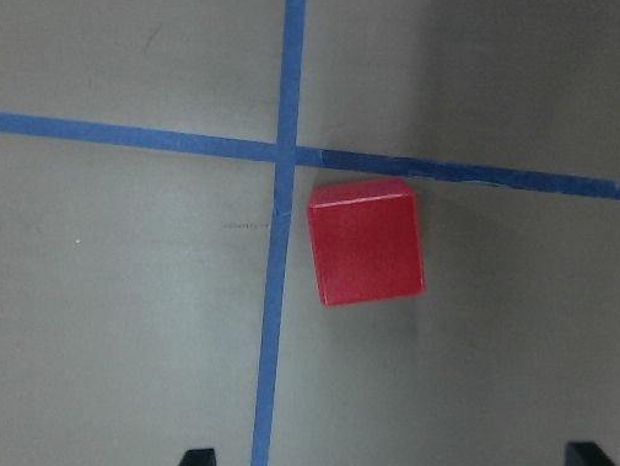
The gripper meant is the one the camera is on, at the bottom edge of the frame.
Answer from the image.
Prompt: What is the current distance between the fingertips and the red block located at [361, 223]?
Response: about 11.9 cm

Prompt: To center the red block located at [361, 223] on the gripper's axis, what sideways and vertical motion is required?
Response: left: 0.5 cm / up: 6.0 cm

